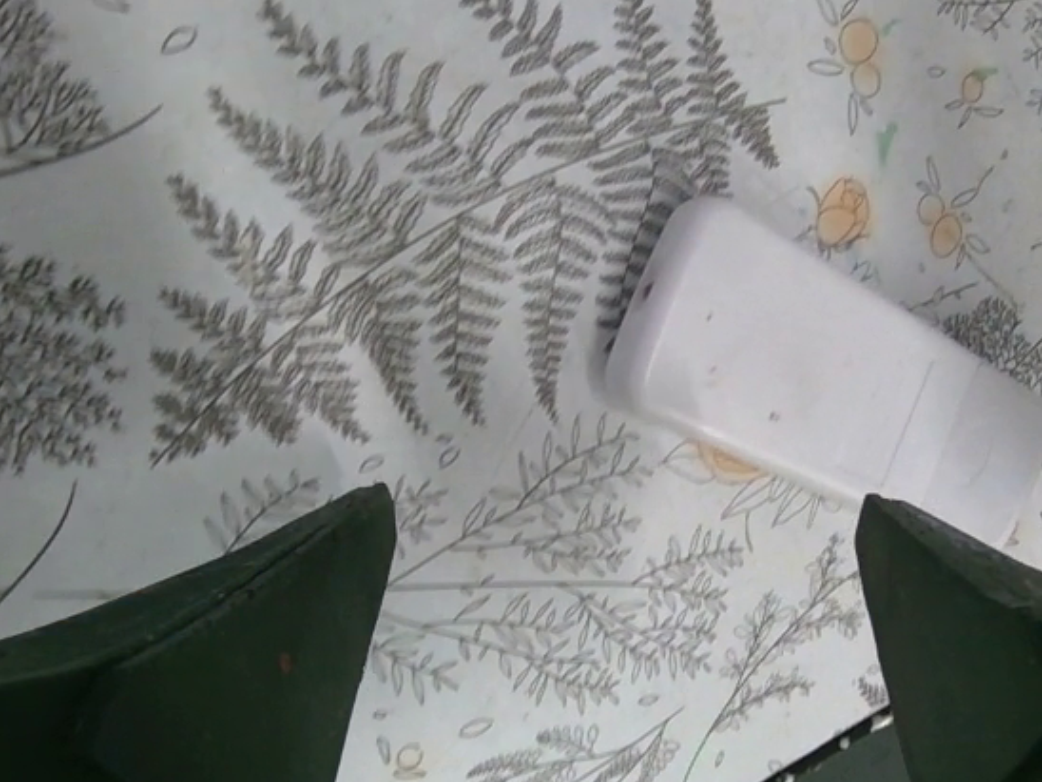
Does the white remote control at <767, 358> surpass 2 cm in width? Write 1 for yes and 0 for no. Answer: 1
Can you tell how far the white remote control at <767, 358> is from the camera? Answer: 0.195 m.
